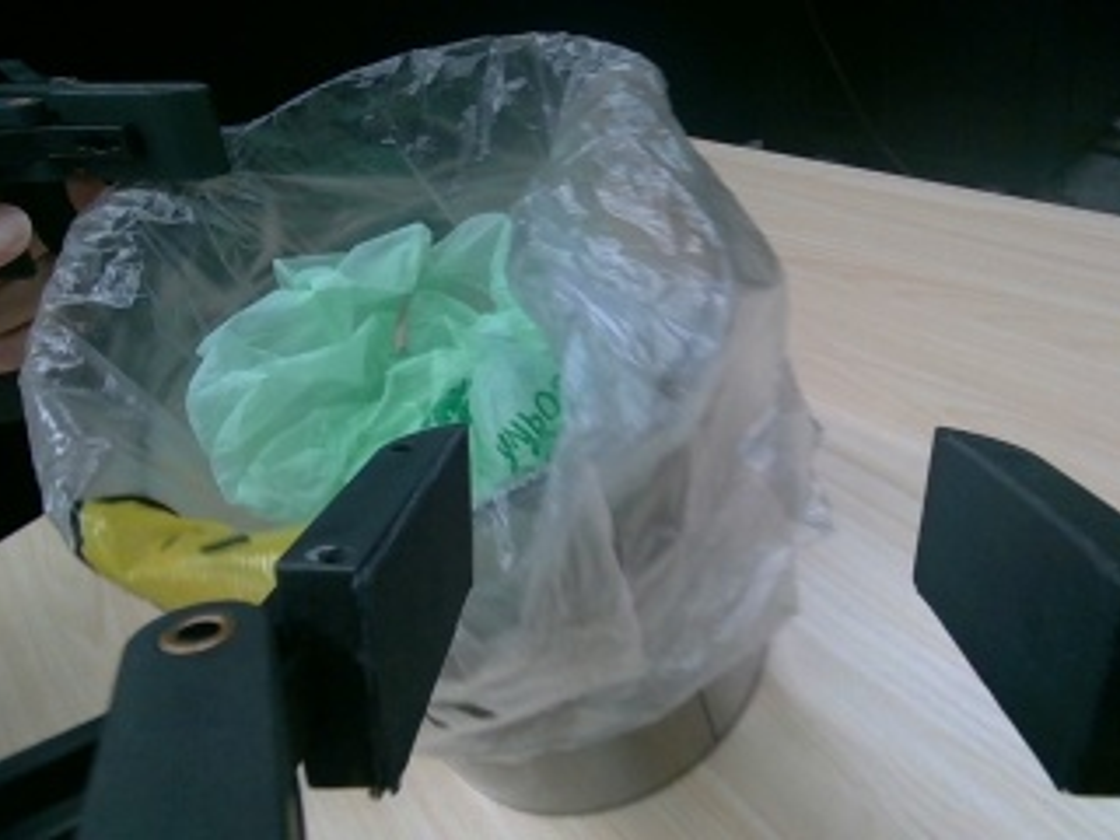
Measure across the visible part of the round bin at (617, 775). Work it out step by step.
Physical size ≈ 9.2 cm
Opposite edges: (496, 800), (745, 708)
Apparent size = √((745 - 496)² + (800 - 708)²) = 265 px
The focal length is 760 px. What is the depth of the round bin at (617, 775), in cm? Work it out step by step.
Depth = focal length × physical size / apparent size = 760 × 9.2 / 265 = 26.4 cm
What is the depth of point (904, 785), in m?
0.24
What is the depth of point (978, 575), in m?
0.09
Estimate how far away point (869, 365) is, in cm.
38.6
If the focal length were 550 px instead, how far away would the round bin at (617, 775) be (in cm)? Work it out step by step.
Depth = focal length × physical size / apparent size = 550 × 9.2 / 265 = 19.1 cm
